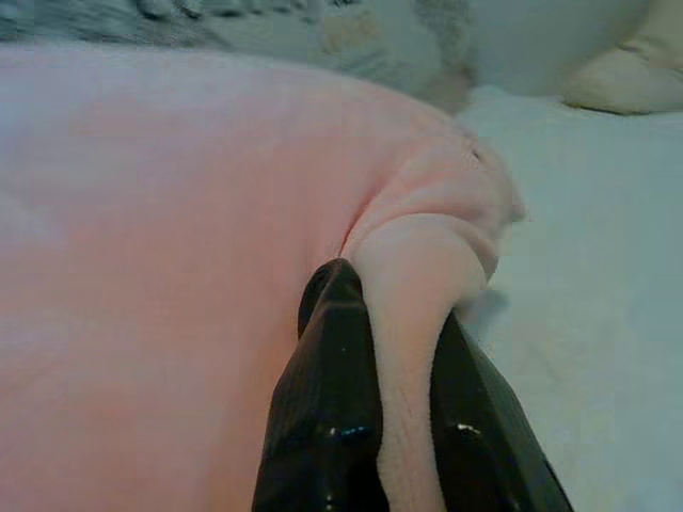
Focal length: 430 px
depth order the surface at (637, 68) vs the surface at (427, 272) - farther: surface at (637, 68)
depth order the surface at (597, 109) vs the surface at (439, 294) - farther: surface at (597, 109)
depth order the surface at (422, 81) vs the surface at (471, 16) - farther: surface at (471, 16)
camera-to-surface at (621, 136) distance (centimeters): 79.8
